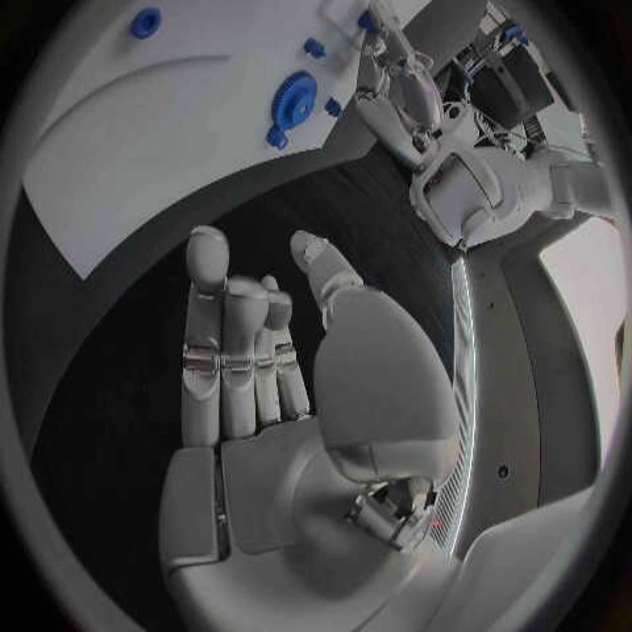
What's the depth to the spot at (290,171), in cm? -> About 30.2cm
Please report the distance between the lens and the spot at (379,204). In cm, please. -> About 118.4cm
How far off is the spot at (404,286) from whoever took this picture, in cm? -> About 108.3cm
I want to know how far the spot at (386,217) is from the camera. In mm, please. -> About 1185mm
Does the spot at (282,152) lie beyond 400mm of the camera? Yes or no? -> No
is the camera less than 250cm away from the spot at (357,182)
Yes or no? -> Yes
